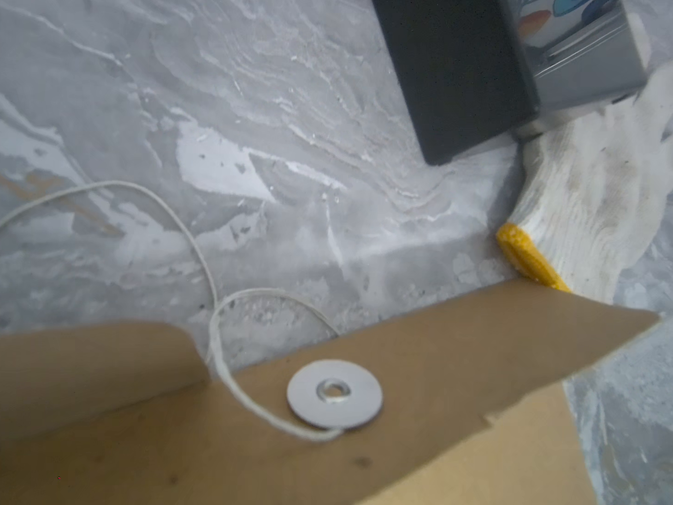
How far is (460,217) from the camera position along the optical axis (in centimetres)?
14.8

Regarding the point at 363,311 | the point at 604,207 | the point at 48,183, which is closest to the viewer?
the point at 48,183

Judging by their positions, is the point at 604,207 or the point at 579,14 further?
the point at 604,207

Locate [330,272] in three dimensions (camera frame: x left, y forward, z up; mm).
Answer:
(3, 115, -7)

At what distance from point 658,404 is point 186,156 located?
0.266 m

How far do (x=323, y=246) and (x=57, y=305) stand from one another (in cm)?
8.2

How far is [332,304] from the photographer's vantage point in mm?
113

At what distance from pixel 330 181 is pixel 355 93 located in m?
0.038

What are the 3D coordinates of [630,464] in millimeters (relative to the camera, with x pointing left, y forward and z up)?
(-144, 182, -99)

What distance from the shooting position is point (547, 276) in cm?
15.6

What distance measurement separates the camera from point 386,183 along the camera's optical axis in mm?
132

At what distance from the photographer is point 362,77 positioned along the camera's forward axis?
0.432ft

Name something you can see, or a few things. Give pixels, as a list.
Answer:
- string (118,182)
- button (334,392)

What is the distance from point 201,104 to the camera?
0.322 ft

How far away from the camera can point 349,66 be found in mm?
129

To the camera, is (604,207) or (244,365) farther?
(604,207)

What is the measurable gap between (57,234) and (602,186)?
0.248 metres

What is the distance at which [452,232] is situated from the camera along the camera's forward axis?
0.145m
